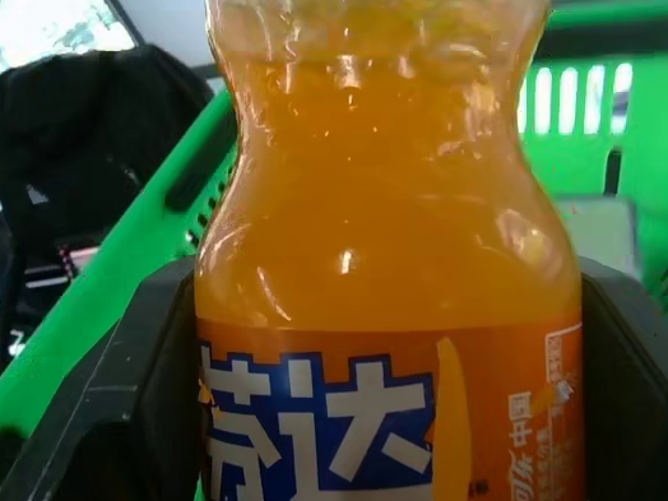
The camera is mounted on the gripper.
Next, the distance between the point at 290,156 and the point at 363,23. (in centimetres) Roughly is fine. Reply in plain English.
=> The distance is about 2 cm.
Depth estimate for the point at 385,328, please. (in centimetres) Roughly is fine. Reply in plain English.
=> 6 cm or so.
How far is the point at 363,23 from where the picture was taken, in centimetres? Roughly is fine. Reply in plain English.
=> It's 7 cm away.
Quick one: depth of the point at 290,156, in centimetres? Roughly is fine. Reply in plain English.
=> 7 cm.
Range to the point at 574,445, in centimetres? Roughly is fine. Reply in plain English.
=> Around 7 cm.
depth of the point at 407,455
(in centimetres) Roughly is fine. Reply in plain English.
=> 6 cm from the camera.
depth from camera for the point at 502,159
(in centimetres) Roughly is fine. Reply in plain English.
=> It's roughly 7 cm from the lens.
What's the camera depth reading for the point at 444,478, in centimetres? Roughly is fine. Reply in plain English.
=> Depth: 6 cm.
